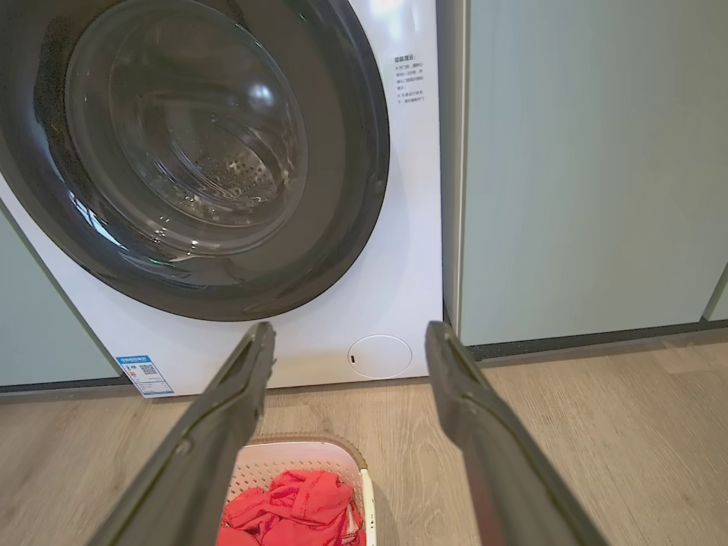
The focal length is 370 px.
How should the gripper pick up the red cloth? Pinch a raised fold of the fabric and lift it slowly so it doesn't snag on the basket.
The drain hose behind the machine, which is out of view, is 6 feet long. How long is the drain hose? 6 feet.
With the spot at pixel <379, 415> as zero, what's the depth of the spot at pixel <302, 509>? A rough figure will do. -212 mm.
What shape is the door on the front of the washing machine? Round.
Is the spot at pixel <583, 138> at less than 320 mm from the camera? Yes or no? No.
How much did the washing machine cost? Can't tell from the photo.
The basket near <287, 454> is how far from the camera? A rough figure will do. 490 mm.
